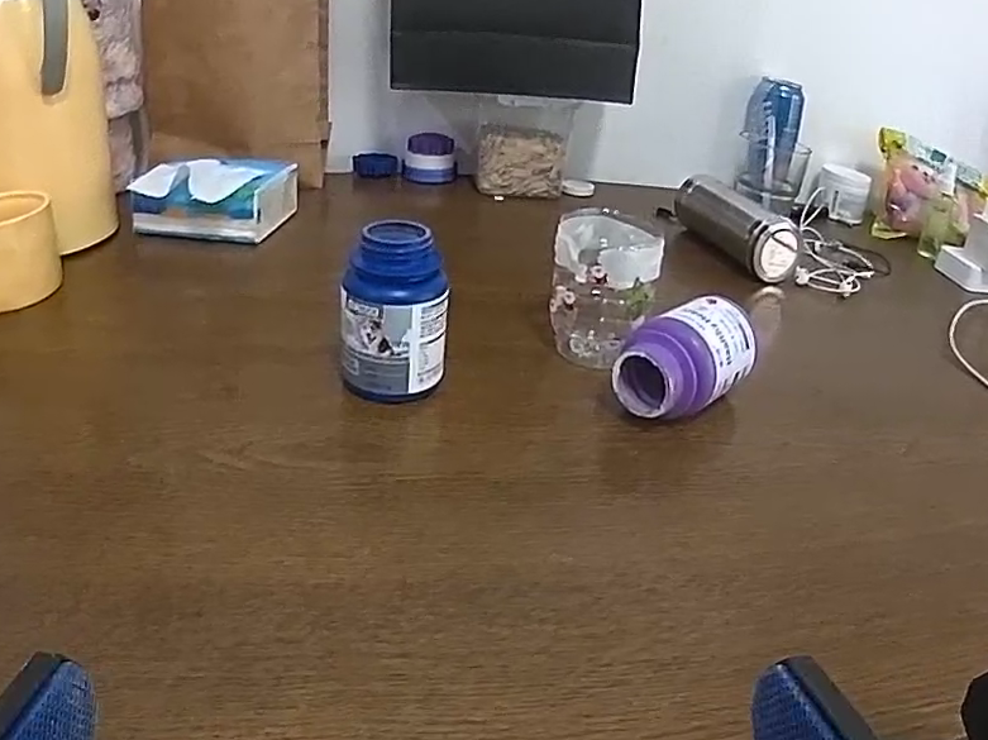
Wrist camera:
Operator: Suppose the blue bottle @ (395, 282) and the yellow mug @ (0, 237) swapped spots. In the image, which side of the blue bottle @ (395, 282) would the yellow mug @ (0, 237) then be on: left or right?
Robot: right
Operator: In a photo editor, should I drag the purple bottle @ (690, 352) right or left to bring it horizontally closer to the blue bottle @ (395, 282)?
Robot: left
Operator: In this photo, which edge of the purple bottle @ (690, 352) faces toward the yellow mug @ (0, 237): right or left?
Robot: left
